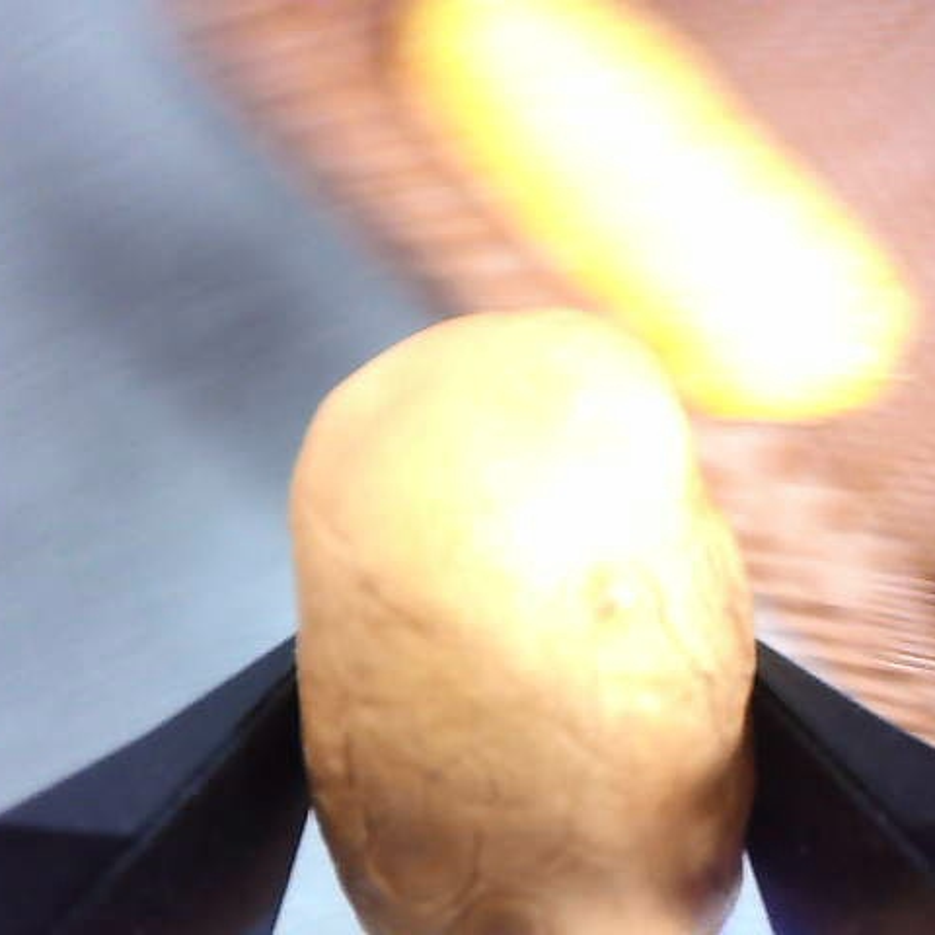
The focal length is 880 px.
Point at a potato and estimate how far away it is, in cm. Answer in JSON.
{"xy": [524, 645], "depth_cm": 8.4}
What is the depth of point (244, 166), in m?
0.323
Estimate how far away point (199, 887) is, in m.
0.088
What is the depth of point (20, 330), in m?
0.293
